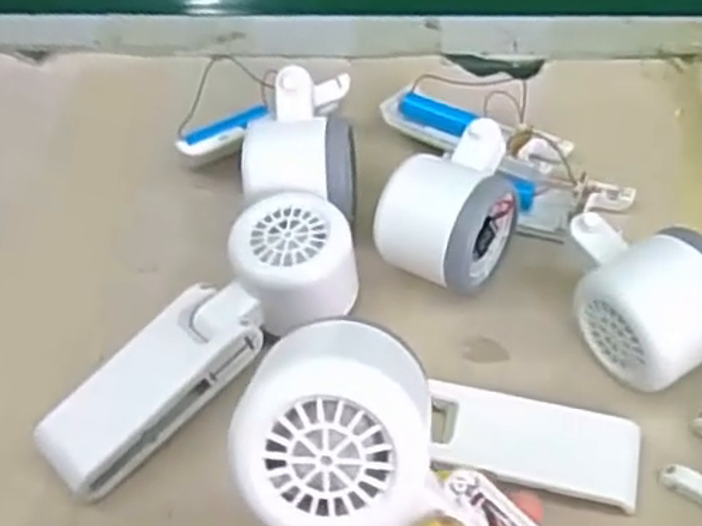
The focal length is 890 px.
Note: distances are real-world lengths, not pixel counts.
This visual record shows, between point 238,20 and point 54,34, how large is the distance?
11.8 centimetres

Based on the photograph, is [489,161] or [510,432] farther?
[489,161]

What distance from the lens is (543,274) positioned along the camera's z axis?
44.8cm

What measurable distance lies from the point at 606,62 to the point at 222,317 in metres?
0.284

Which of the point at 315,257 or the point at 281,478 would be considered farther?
the point at 315,257

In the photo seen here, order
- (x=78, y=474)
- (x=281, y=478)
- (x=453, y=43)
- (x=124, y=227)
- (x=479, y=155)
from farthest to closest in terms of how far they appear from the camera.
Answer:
(x=453, y=43)
(x=124, y=227)
(x=479, y=155)
(x=78, y=474)
(x=281, y=478)

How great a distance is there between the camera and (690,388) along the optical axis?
1.318 ft

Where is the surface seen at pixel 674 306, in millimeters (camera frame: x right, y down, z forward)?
(135, 18, 367)

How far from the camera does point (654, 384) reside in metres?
0.377

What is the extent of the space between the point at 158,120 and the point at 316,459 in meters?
0.312

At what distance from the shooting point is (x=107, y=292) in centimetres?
46.8

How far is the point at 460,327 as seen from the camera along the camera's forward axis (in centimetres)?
43.1

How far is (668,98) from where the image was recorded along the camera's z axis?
0.504m

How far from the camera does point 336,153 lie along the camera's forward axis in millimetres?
444

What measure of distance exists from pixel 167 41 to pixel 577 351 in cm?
32.3

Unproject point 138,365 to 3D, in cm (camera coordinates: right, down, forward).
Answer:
(-9.4, 4.6, 39.8)

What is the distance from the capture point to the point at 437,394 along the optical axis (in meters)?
0.397

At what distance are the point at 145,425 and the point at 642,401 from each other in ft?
0.724

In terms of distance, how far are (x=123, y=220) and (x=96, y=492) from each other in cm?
15.9

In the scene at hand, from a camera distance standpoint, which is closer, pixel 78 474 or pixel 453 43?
pixel 78 474

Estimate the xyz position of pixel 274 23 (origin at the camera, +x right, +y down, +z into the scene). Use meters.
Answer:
(-0.050, -0.155, 0.576)

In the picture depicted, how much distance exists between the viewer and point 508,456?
15.07 inches

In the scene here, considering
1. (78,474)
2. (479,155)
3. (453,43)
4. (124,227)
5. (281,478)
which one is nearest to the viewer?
(281,478)
